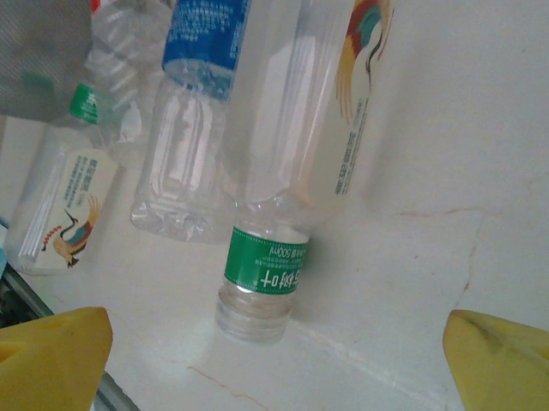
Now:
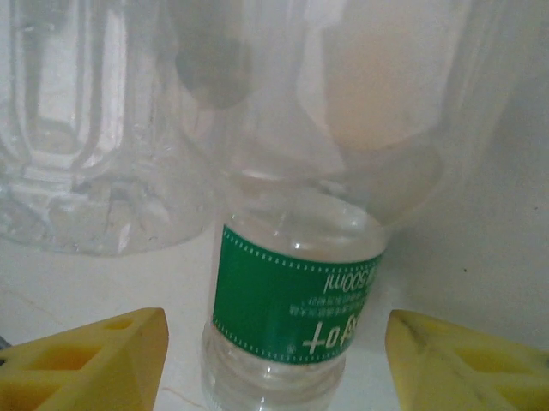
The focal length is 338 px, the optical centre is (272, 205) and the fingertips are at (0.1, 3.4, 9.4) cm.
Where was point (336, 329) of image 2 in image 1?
[276, 276]
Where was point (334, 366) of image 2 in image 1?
[279, 301]
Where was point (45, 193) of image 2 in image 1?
[164, 209]
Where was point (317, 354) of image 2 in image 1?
[267, 288]
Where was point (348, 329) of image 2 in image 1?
[283, 280]
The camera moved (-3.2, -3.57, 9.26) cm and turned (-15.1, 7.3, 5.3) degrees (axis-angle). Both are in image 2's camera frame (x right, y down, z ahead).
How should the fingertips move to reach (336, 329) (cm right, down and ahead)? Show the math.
In image 1: (276, 276)
Lens distortion: small
With the camera's turn undone = (276, 276) rotated by (15.1, -7.3, -5.3) degrees = (235, 187)
Disparity in y = 187 − 329 = -142 px
Pixels from centre = 187 − 205 = -18 px
Depth = (focal length × move down − pixels from centre × move ahead) ÷ disparity = (338 × (-3.57) − (-18) × 9.26) ÷ (-142) = (-1206.66 − (-166.68)) ÷ (-142) = -1039.98 ÷ (-142) = 7.3 cm
Right of the camera = (x − centre x) × depth ÷ focal length = (336 − 272) × 7.3 ÷ 338 = 1.4 cm
Down from the camera = (y − centre y) × depth ÷ focal length = (329 − 205) × 7.3 ÷ 338 = 2.7 cm
Offset = (right, down, depth) − fingertips = (1.4, 2.7, 7.3) − (0.1, 3.4, 9.4) = (1.3, -0.7, -2.1) cm
Between the fingers? maybe
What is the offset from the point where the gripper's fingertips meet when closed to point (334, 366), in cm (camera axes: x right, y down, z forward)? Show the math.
In image 1: (279, 301)
Lens distortion: small
With the camera's turn undone = (279, 301) rotated by (15.1, -7.3, -5.3) degrees = (241, 211)
Disparity in y = 211 − 366 = -155 px
Pixels from centre = 211 − 205 = 6 px
Depth = (focal length × move down − pixels from centre × move ahead) ÷ disparity = (338 × (-3.57) − 6 × 9.26) ÷ (-155) = (-1206.66 − 55.56) ÷ (-155) = -1262.22 ÷ (-155) = 8.1 cm
Right of the camera = (x − centre x) × depth ÷ focal length = (334 − 272) × 8.1 ÷ 338 = 1.5 cm
Down from the camera = (y − centre y) × depth ÷ focal length = (366 − 205) × 8.1 ÷ 338 = 3.9 cm
Offset = (right, down, depth) − fingertips = (1.5, 3.9, 8.1) − (0.1, 3.4, 9.4) = (1.4, 0.5, -1.3) cm
Between the fingers? yes
